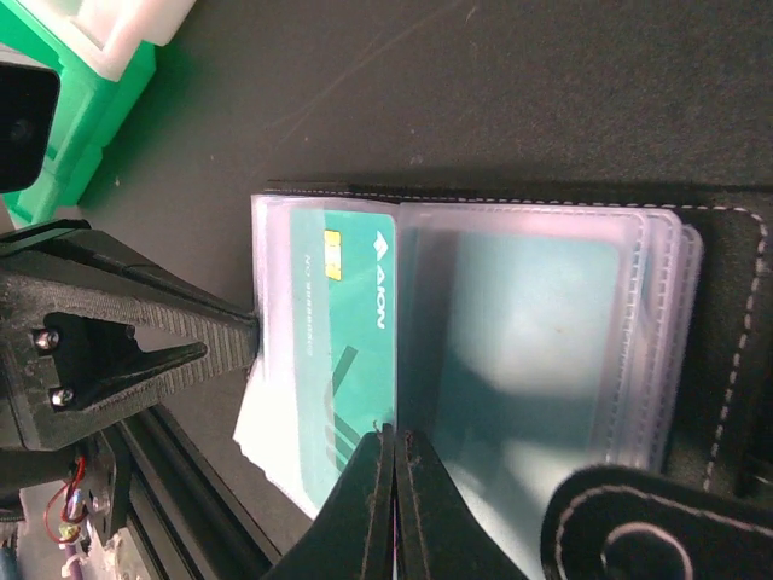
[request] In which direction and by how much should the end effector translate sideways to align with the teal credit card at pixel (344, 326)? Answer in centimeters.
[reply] 1.3 cm left.
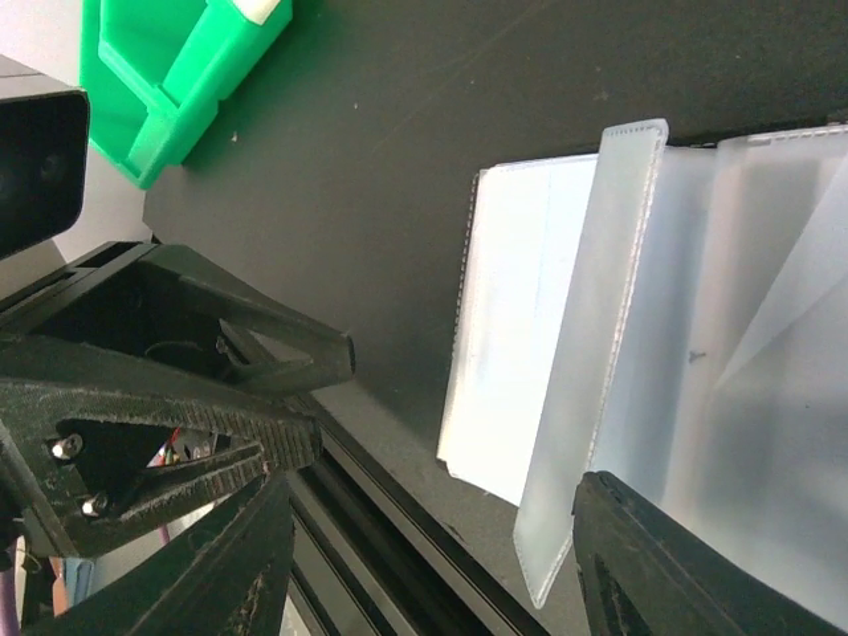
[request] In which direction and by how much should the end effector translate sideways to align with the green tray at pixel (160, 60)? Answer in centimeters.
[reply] 17.8 cm left.
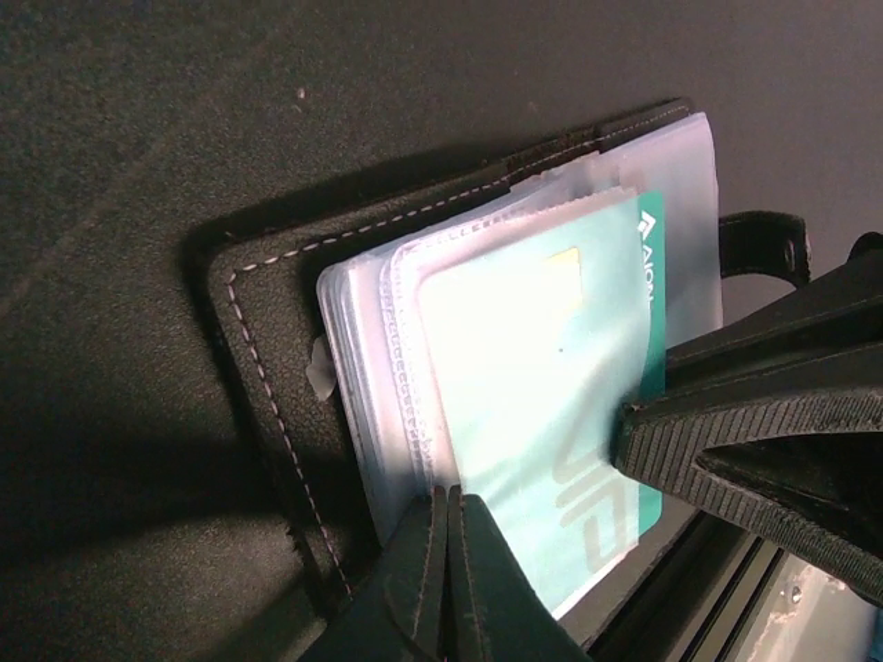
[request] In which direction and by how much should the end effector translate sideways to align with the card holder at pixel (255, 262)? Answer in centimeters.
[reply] 2.7 cm left.
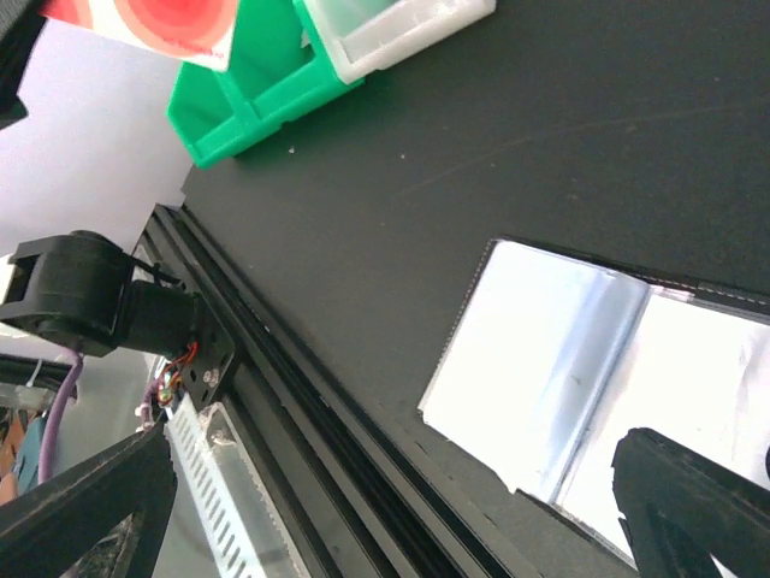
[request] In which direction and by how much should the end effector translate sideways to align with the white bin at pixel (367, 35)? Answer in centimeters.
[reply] 1.7 cm left.
